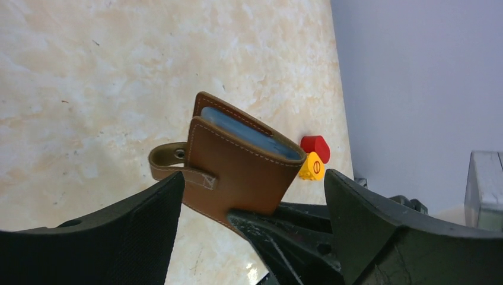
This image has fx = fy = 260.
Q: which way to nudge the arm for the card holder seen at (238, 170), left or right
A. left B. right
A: A
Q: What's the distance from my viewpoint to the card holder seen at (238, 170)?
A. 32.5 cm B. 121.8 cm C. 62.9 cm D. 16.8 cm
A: D
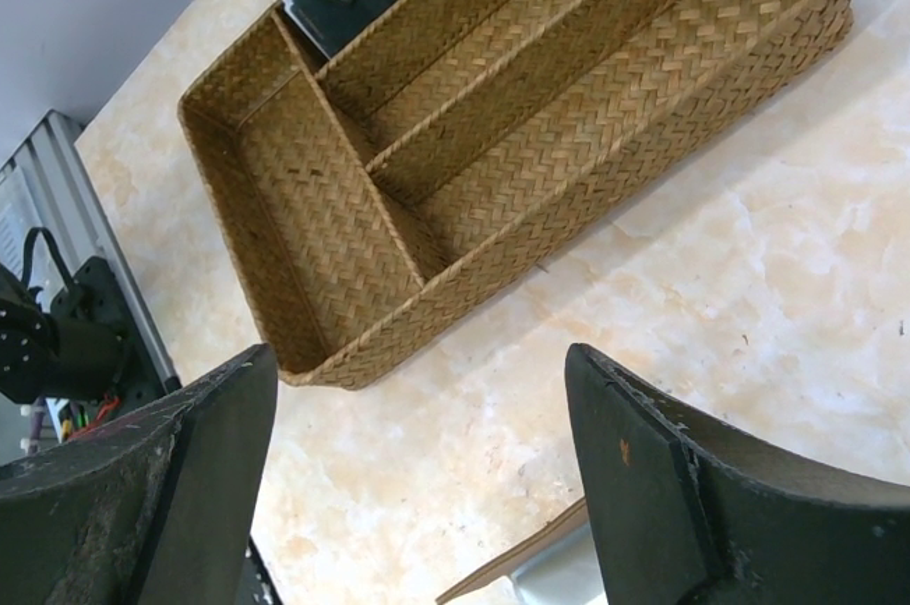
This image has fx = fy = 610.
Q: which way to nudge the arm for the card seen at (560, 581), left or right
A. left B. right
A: B
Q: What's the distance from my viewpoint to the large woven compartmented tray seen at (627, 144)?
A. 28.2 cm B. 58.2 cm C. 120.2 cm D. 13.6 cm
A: A
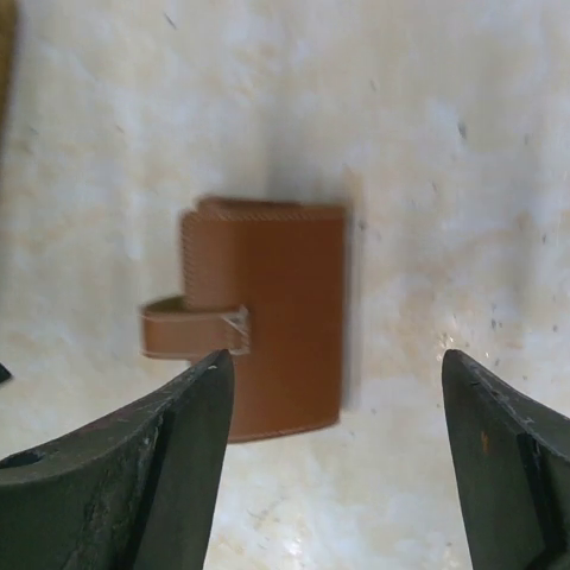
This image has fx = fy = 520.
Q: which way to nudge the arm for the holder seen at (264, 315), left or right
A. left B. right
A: A
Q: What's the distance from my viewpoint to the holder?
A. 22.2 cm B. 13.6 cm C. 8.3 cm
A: A
